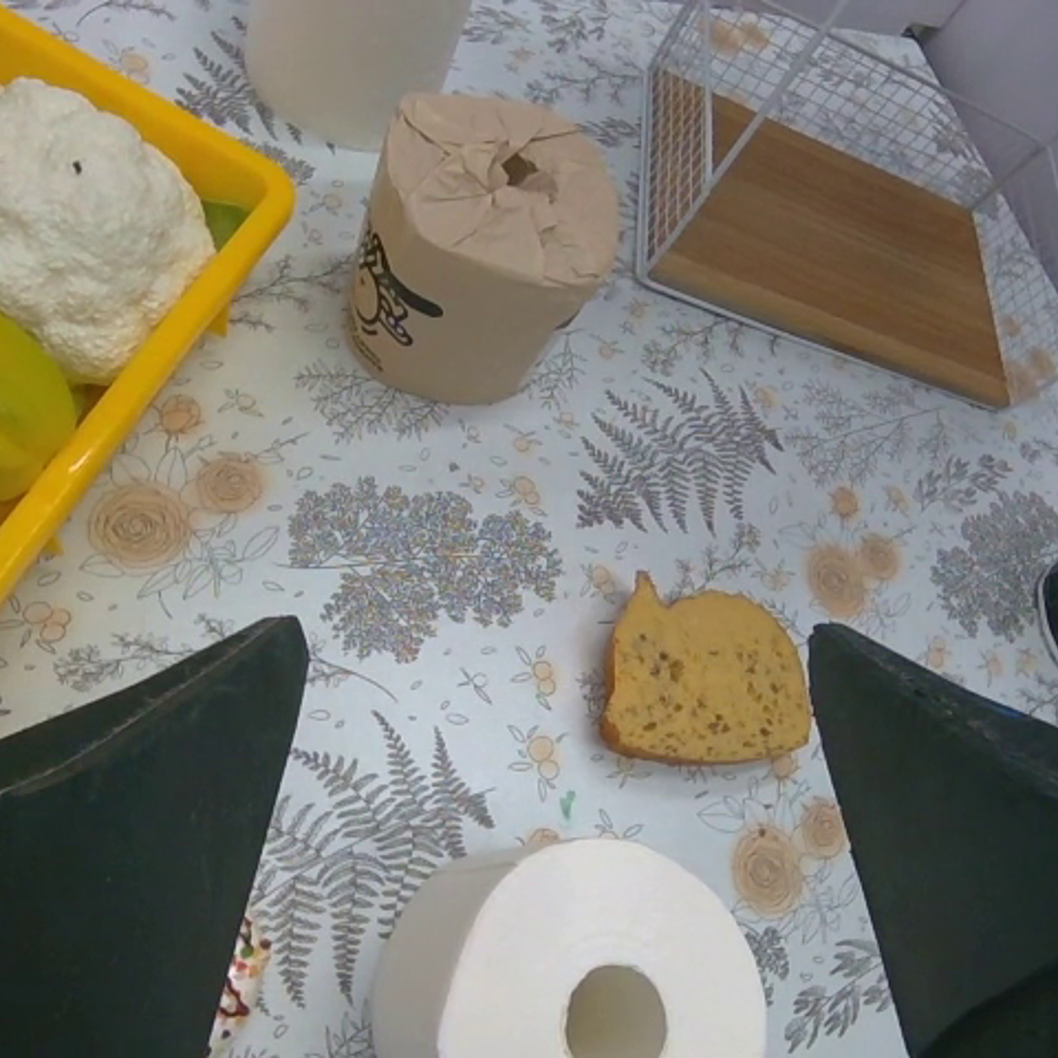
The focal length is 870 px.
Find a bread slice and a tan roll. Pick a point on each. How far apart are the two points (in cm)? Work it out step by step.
Bread slice: pixel (704, 666), depth ≈ 41.5 cm
Tan roll: pixel (488, 241), depth ≈ 34.5 cm
Offset in the image plane ≈ 20.5 cm
Depth offset = 41.5 - 34.5 = 7.0 cm
Distance = √(offset in the image plane² + depth offset²) = √(20.5² + 7.0²) = 21.7 cm
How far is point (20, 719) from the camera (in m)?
0.317
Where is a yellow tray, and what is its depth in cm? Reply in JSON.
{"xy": [219, 166], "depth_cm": 37.7}
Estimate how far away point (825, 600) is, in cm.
49.3
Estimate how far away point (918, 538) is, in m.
0.543
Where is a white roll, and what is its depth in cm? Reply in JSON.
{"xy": [571, 948], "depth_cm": 26.5}
